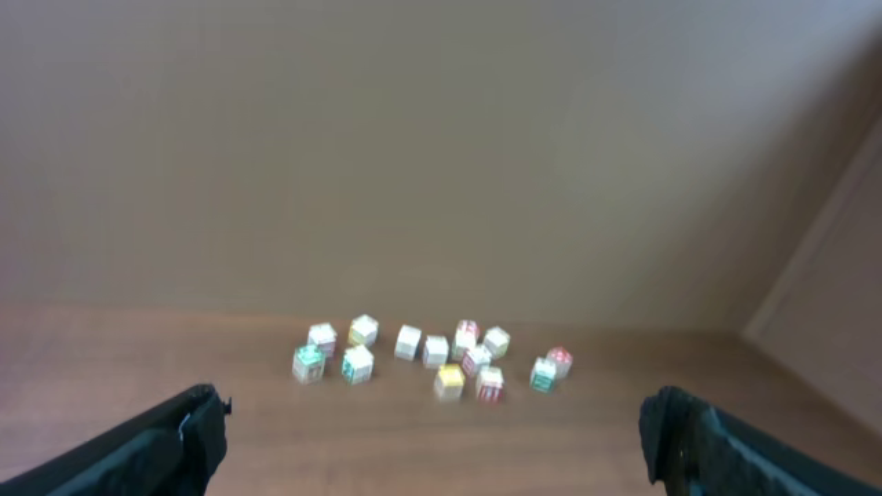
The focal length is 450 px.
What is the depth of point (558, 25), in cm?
59.4
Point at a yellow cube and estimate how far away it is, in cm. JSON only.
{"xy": [451, 382], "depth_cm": 59.8}
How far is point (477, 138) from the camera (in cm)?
63.7
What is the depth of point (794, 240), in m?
0.930
